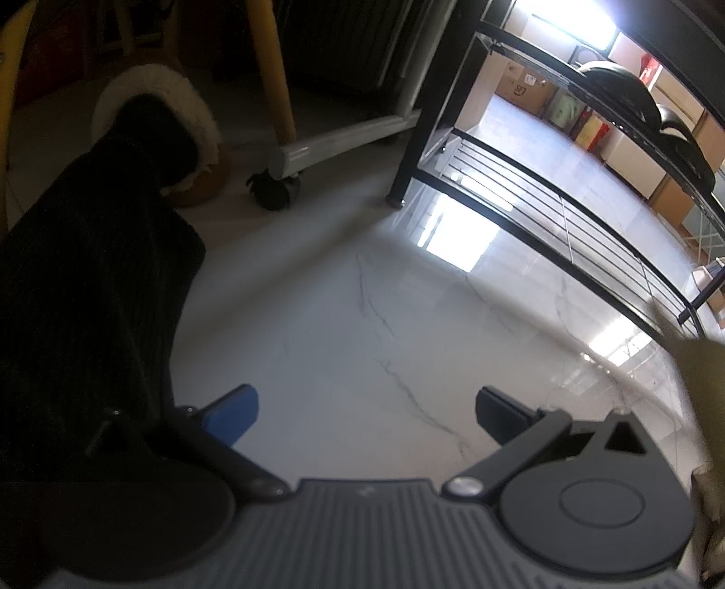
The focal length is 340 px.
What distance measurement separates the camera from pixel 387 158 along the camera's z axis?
0.483 metres

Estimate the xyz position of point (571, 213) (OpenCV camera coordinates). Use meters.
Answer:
(0.470, -0.221, 0.642)

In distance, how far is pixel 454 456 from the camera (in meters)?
0.220

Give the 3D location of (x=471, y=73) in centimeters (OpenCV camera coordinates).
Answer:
(19.5, -43.7, 48.5)

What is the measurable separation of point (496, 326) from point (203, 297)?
0.884ft

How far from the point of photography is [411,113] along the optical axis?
461 millimetres

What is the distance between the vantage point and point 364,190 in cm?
39.7

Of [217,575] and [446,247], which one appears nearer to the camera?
[217,575]

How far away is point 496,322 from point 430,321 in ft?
0.263

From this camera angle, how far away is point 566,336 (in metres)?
0.350

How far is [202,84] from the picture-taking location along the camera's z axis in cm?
52.6

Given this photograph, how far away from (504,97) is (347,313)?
291.3cm

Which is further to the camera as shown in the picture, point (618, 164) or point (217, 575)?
point (618, 164)

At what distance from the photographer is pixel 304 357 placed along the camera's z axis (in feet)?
0.773

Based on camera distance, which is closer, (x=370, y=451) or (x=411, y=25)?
(x=370, y=451)

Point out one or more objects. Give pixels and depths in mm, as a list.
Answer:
- pale marble floor (363,326): 269 mm
- yellow pole (272,68): 279 mm

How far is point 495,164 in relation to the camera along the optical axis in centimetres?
64.3

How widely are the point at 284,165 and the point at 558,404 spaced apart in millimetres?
340
